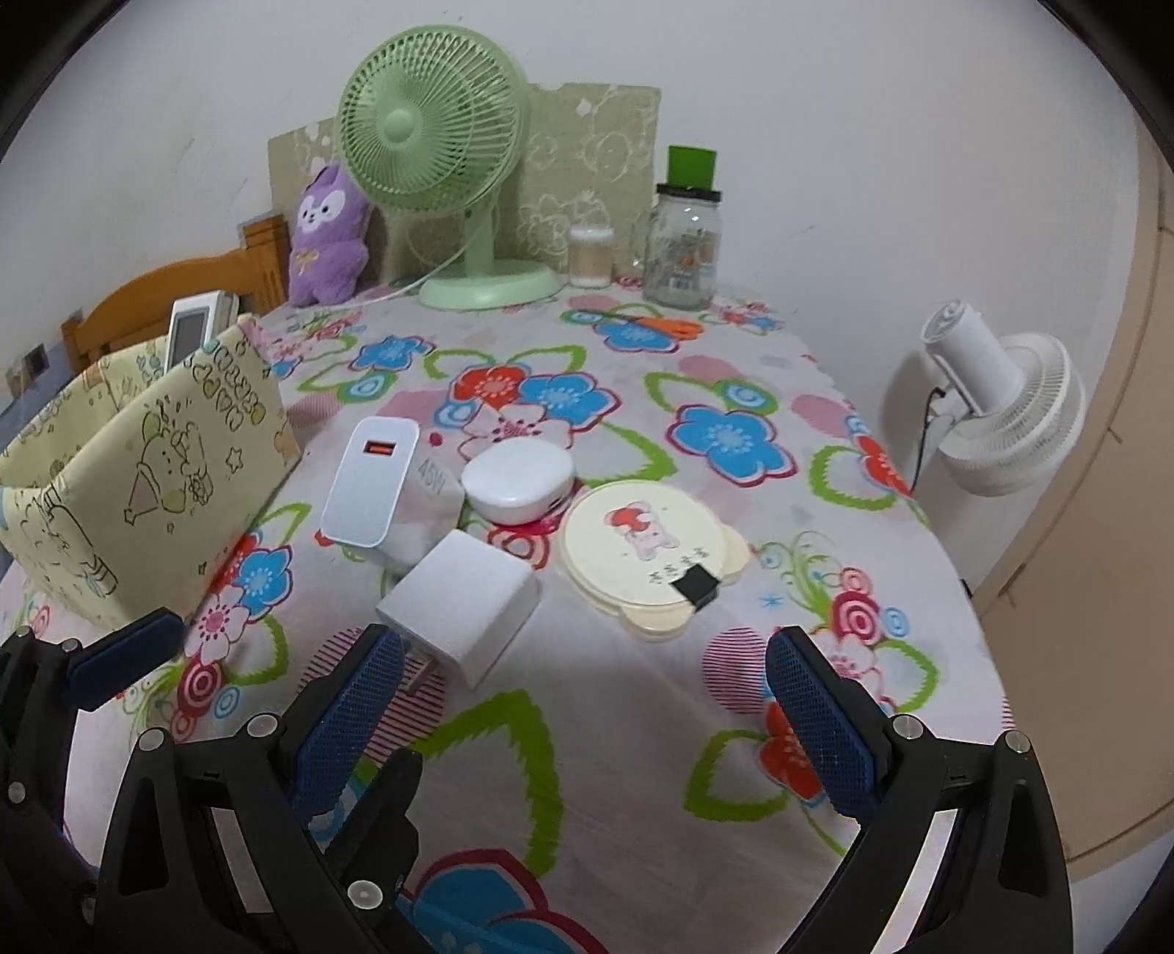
Q: Does the rounded white case fit in 3.3 cm of space side to side?
(A) Yes
(B) No
A: B
Q: closer one? the rounded white case / the small white cube charger at x=463, y=602
(A) the small white cube charger
(B) the rounded white case
A: A
Q: Is the green desk fan nearer the camera than the taller white charger at x=371, y=489, or is it the reverse?
(A) the taller white charger
(B) the green desk fan
A: A
Q: The purple plush toy vs the flat cream lid, which is nearer the lens?
(A) the purple plush toy
(B) the flat cream lid
A: B
